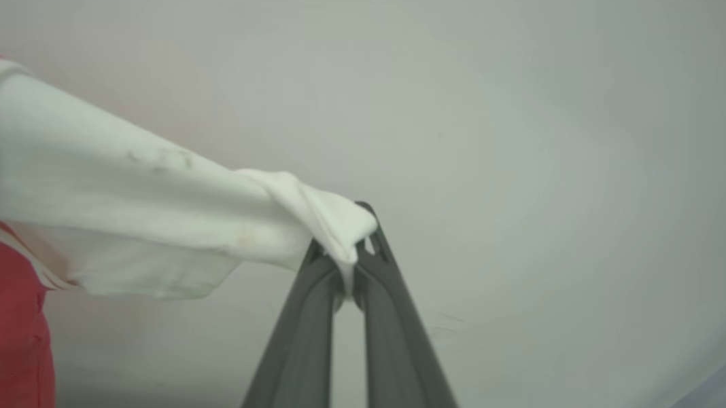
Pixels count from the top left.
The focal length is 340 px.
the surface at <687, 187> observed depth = 385 mm
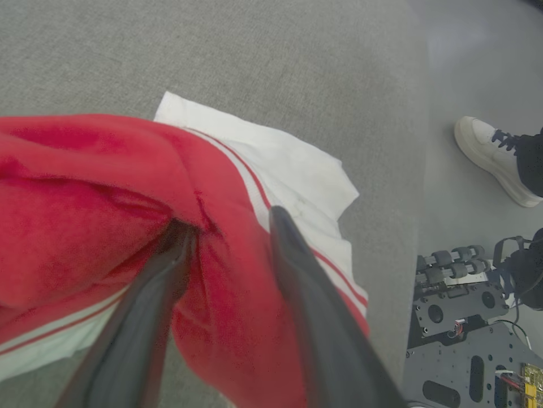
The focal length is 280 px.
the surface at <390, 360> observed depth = 181 mm
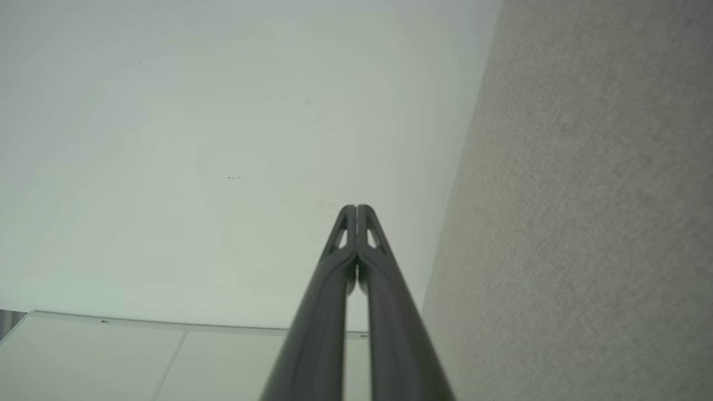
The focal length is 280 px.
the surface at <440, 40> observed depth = 510 mm
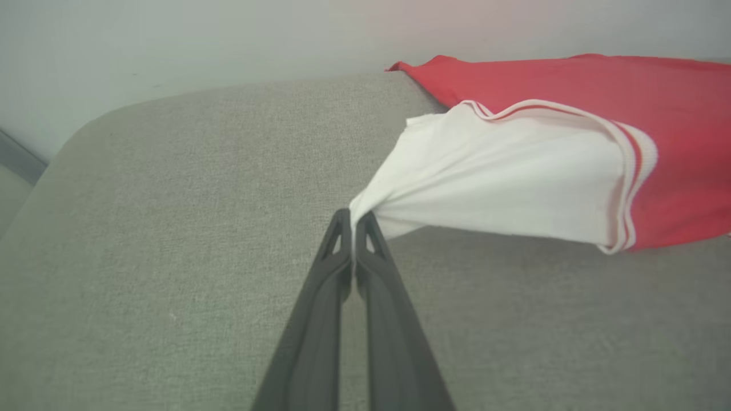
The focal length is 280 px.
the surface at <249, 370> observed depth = 163 mm
